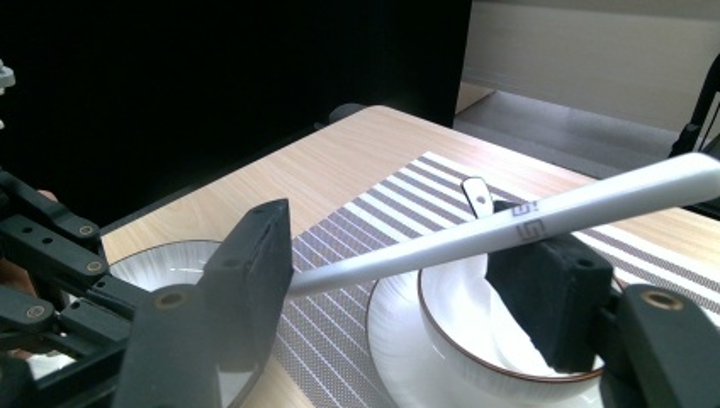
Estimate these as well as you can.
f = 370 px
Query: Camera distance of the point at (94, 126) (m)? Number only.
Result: 1.047
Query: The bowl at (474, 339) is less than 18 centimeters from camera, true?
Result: nope
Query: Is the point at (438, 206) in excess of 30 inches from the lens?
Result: nope
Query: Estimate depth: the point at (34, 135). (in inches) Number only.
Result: 37.7
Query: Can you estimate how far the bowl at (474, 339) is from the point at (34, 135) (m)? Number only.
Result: 1.200
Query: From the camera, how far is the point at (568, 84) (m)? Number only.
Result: 1.384
